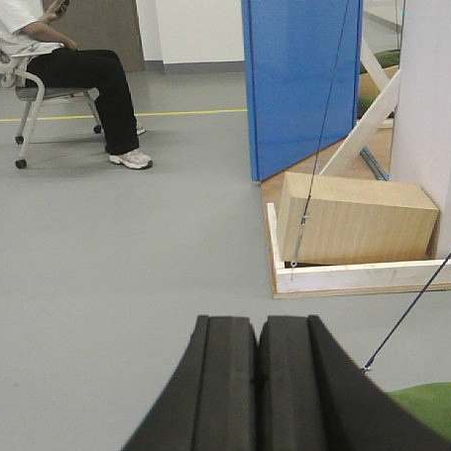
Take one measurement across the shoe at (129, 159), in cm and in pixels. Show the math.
Real size ~ 24.3 cm
Edges: (109, 159), (151, 159)
Size in the image = 151 - 109 = 42 px
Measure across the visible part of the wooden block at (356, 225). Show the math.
Real size ~ 28.9 cm
Edges: (353, 263), (361, 180)
Size in the image = sqrt((361 - 353)**2 + (263 - 180)**2) = 83 px
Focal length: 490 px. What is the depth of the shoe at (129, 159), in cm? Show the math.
Distance from the camera = focal length * real size / size in the image = 490 * 24.3 / 42 = 283.5 cm
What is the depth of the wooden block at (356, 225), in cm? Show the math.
Distance from the camera = focal length * real size / size in the image = 490 * 28.9 / 83 = 170.6 cm
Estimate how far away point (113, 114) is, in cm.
266.5
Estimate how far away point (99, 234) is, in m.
2.07
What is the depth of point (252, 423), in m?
0.09
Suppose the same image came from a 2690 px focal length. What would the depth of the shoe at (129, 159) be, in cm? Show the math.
Distance from the camera = focal length * real size / size in the image = 2690 * 24.3 / 42 = 1556.4 cm
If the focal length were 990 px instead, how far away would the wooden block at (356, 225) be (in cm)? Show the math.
Distance from the camera = focal length * real size / size in the image = 990 * 28.9 / 83 = 344.7 cm
